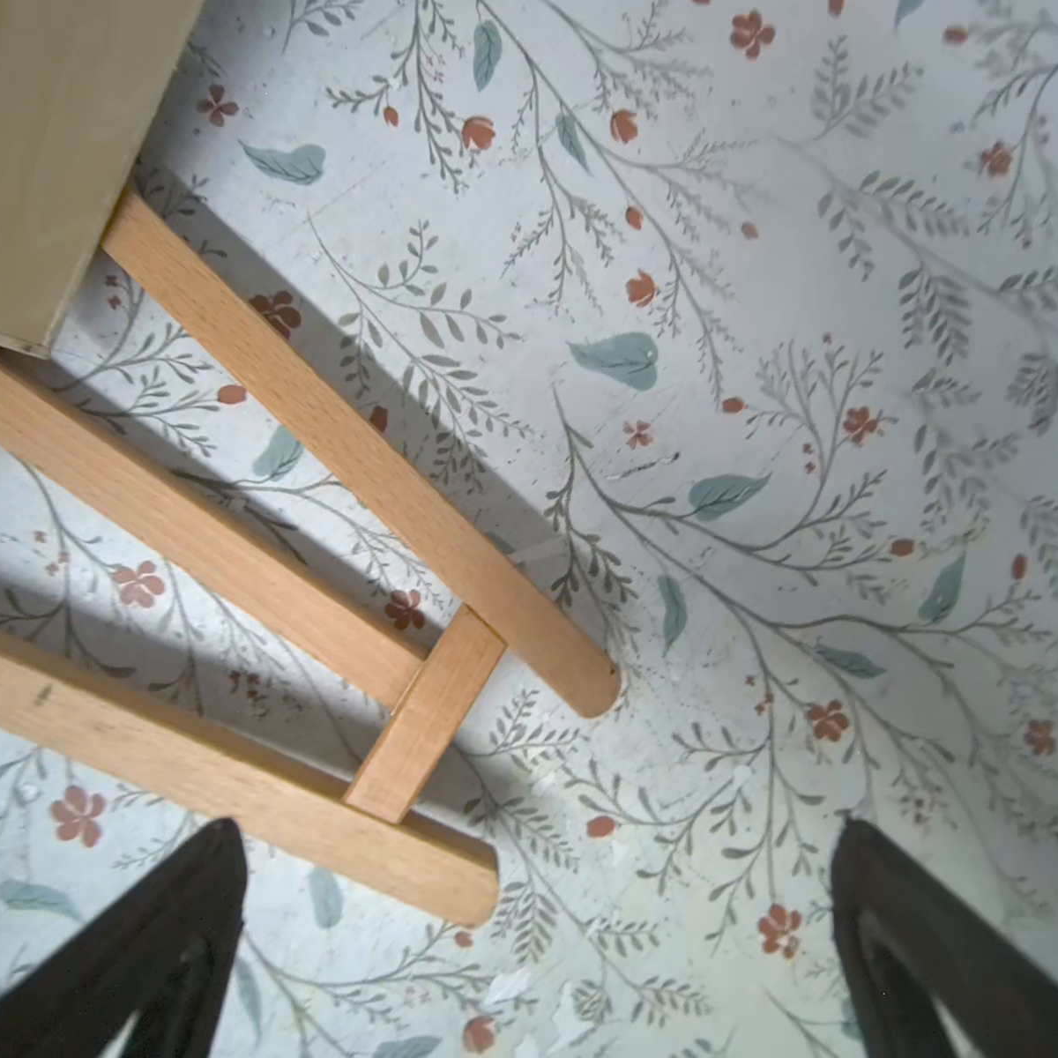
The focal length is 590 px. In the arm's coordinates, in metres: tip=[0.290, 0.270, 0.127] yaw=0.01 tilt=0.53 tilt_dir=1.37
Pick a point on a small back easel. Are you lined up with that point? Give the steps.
Small back easel: pixel (353, 828)
Going straight down, the gripper lands at: (508, 687)
Error right in the picture ≈ -0.047 m
Error up in the picture ≈ -0.033 m
Picture right, in the arm's axes = (cos(yaw), sin(yaw)) = (cos(0.01), sin(0.01)) = (1.000, 0.010)
Picture up, in the arm's axes = (-sin(yaw), cos(yaw)) = (-0.010, 1.000)
Move = error right × picture right + error up × picture up = -0.047 × (1.000, 0.010) + (-0.033) × (-0.010, 1.000) = (-0.047, -0.033) m
New position = tip + move = (0.290, 0.270) + (-0.047, -0.033) = (0.243, 0.237) m
Distance to move = √((-0.047)² + (-0.033)²) = 0.057 m
Lined up (within 0.02 m)? 0.057 ≥ 0.02, so no
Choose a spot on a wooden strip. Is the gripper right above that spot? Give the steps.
Wooden strip: pixel (141, 244)
Going straight down, the gripper lands at: (508, 687)
Error right in the picture ≈ -0.110 m
Error up in the picture ≈ 0.127 m
Picture right, in the arm's axes = (cos(yaw), sin(yaw)) = (cos(0.01), sin(0.01)) = (1.000, 0.010)
Picture up, in the arm's axes = (-sin(yaw), cos(yaw)) = (-0.010, 1.000)
Move = error right × picture right + error up × picture up = -0.110 × (1.000, 0.010) + 0.127 × (-0.010, 1.000) = (-0.111, 0.126) m
New position = tip + move = (0.290, 0.270) + (-0.111, 0.126) = (0.179, 0.396) m
Distance to move = √((-0.111)² + 0.126²) = 0.168 m
Lined up (within 0.02 m)? 0.168 ≥ 0.02, so no
